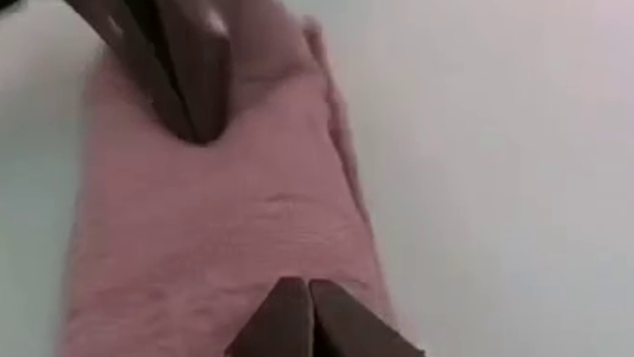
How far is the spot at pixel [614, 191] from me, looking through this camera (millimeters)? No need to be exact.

247 millimeters

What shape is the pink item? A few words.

Roughly a long rectangle

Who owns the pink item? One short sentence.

I can't tell who owns it from the photo.

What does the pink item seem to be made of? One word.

Fabric

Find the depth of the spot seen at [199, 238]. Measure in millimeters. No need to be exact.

167 millimeters

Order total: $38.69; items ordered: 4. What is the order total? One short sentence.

The order total is $38.69.

